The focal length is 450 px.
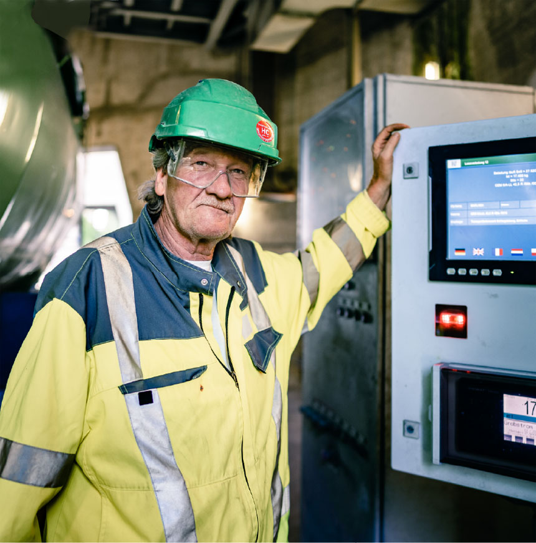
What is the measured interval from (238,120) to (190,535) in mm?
940

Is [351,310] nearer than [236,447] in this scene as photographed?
No

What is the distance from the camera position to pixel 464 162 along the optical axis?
113 cm

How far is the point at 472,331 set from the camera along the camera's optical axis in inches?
45.1

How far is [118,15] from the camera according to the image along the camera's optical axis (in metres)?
4.71

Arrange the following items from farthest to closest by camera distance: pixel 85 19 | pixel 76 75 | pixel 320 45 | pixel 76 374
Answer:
pixel 320 45
pixel 76 75
pixel 85 19
pixel 76 374

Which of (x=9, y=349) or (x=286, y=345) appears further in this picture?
(x=9, y=349)

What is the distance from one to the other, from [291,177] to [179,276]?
4018 millimetres

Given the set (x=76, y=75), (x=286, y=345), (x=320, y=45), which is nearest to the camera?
(x=286, y=345)

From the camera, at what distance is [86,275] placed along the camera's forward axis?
98 cm

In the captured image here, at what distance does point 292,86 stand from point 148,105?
1.61 metres

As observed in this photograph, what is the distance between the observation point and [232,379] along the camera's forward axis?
105 cm

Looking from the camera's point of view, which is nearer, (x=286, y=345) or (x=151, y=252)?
(x=151, y=252)

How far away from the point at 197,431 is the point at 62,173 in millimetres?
1897

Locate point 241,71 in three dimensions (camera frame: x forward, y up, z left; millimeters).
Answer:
(5078, 2265, 300)

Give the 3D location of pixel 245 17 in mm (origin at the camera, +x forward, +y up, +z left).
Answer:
(4715, 2666, 233)

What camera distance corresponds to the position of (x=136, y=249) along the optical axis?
1.09 meters

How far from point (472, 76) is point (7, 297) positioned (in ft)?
8.03

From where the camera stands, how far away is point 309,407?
2.10 m

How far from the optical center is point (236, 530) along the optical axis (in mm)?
1032

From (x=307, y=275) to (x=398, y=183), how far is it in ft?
1.22

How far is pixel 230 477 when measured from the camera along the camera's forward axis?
40.6 inches

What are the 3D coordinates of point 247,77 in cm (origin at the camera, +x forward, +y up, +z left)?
(496, 214, 22)
